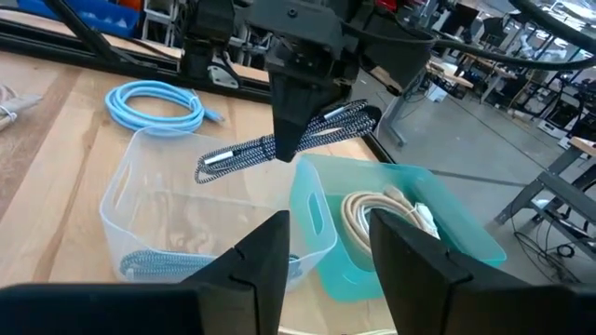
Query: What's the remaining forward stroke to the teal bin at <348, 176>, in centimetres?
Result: 33.1
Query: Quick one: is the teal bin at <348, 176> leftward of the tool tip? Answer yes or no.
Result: No
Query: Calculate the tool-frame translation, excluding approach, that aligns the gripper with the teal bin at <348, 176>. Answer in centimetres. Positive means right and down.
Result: 6.4, 11.5
